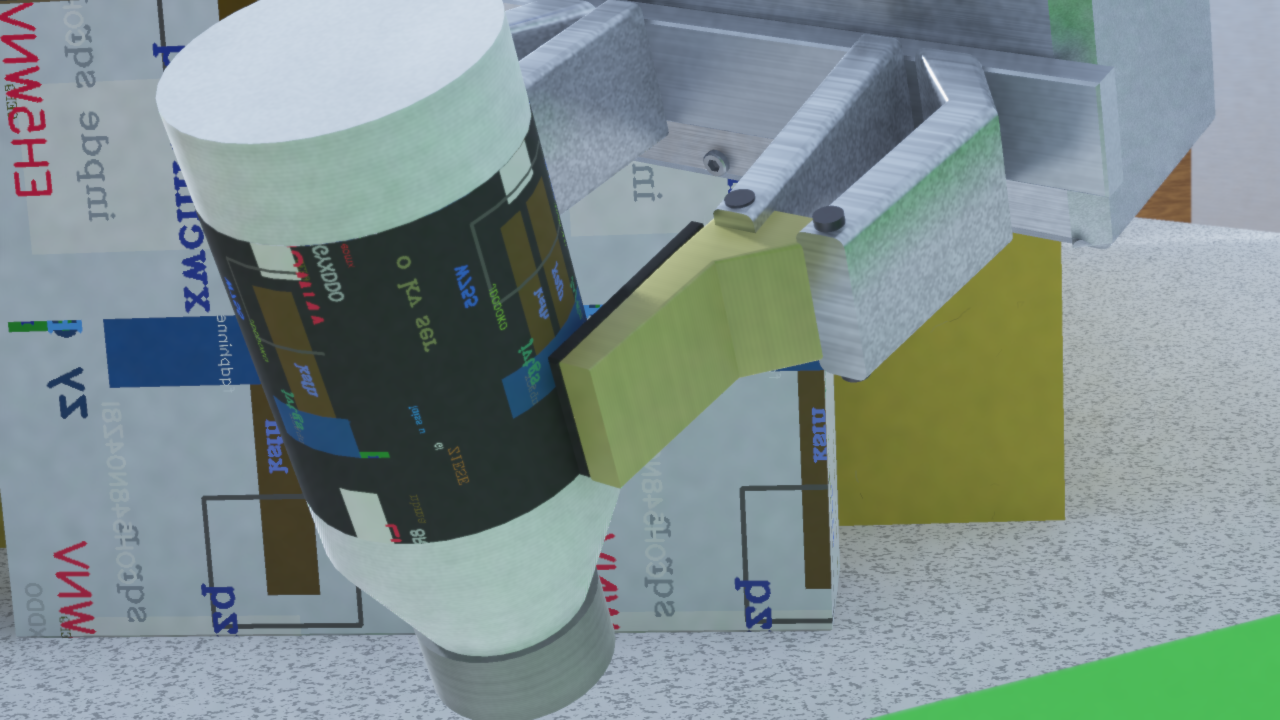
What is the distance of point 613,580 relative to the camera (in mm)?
553

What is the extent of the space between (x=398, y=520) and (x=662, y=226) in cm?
25.2

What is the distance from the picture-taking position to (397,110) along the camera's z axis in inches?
10.14

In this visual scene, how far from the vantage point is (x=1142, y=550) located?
23.96 inches

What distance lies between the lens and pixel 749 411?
1.773 ft

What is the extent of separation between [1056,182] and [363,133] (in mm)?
124

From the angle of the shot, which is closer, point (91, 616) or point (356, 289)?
point (356, 289)

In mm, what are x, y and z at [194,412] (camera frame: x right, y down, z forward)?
(-118, 14, 559)

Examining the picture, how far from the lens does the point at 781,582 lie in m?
0.548

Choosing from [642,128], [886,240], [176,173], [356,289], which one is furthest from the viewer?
[176,173]

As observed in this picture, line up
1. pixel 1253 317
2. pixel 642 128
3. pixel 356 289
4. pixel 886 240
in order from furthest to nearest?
pixel 1253 317 → pixel 642 128 → pixel 886 240 → pixel 356 289

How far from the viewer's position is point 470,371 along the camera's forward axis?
11.01 inches

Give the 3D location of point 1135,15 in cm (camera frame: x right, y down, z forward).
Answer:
(7.9, -5.5, 33.6)

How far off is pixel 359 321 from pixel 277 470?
29.5 centimetres

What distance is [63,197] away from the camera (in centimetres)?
55.3

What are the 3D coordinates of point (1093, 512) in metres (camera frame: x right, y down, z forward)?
(0.140, 0.047, 0.652)

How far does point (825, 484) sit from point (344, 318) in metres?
0.285

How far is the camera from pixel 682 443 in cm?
54.4

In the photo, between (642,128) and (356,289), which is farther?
(642,128)

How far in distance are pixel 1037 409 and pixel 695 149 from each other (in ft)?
0.925

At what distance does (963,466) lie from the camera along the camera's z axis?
64.5 cm

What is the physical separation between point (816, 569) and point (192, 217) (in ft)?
0.608

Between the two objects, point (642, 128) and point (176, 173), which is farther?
point (176, 173)
